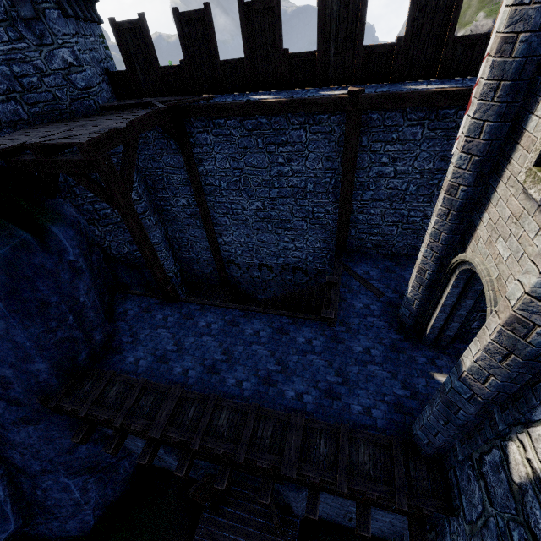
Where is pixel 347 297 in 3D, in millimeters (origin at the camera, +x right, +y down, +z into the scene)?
(2371, 825, 8383)

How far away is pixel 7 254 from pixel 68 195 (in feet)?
10.6

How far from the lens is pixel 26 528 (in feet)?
29.4

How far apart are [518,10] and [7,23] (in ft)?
31.3

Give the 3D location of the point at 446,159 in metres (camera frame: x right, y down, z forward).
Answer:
(4.71, -2.97, 7.23)

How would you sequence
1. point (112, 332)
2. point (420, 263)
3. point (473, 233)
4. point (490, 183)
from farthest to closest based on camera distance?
point (112, 332) > point (420, 263) > point (473, 233) > point (490, 183)

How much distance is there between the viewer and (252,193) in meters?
9.40

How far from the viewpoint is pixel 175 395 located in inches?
257

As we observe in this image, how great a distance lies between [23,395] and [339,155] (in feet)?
35.2

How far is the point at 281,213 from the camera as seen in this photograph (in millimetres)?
9633

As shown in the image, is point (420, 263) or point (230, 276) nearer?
point (420, 263)

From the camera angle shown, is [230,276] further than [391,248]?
Yes

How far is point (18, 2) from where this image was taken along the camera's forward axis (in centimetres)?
579

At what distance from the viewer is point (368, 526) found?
519 centimetres

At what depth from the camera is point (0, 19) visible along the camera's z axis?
596 centimetres

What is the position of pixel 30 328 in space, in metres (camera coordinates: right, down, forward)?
(-5.78, 1.39, 6.50)

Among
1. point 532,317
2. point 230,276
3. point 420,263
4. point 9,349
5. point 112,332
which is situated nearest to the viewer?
point 532,317

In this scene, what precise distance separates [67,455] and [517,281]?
1122 cm

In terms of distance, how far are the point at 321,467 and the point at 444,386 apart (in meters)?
2.88

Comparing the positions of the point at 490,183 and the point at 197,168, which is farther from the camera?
the point at 197,168

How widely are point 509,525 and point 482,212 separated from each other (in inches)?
171

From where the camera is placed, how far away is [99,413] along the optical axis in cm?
641

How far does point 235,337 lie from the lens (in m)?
7.68
